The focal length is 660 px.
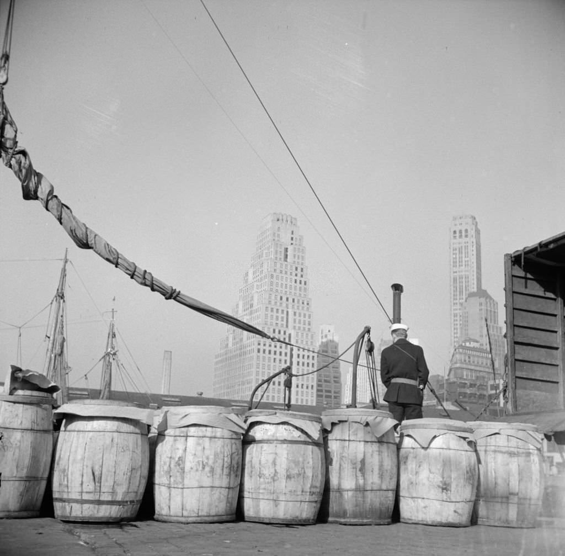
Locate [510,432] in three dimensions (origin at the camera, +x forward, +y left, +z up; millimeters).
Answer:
(6145, -2110, -1423)

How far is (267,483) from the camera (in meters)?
5.45

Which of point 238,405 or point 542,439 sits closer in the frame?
point 542,439

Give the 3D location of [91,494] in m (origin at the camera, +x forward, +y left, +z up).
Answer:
(5.04, 1.45, -1.64)

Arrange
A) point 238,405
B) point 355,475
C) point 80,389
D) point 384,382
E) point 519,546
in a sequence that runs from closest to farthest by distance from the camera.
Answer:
1. point 519,546
2. point 355,475
3. point 384,382
4. point 238,405
5. point 80,389

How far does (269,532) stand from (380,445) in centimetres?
142

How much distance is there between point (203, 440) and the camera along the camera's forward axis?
5.35 m

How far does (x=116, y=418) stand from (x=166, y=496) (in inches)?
29.4

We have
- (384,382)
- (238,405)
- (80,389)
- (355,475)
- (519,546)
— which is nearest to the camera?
(519,546)

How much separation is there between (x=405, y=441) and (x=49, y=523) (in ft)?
10.2

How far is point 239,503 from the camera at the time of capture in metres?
5.63

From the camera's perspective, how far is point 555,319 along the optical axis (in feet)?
36.2

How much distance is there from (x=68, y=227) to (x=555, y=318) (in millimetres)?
7894

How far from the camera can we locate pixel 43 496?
5336 millimetres

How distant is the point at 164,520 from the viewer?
532cm

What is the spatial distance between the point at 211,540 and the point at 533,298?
26.9 ft

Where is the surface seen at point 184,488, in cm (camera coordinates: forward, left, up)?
(527, 78, -167)

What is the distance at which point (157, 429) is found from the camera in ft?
18.0

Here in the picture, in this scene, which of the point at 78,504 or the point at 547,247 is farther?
the point at 547,247

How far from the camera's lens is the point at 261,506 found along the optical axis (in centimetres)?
544

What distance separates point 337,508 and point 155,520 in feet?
5.10

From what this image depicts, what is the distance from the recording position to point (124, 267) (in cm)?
780

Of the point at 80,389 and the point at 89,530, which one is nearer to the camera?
the point at 89,530
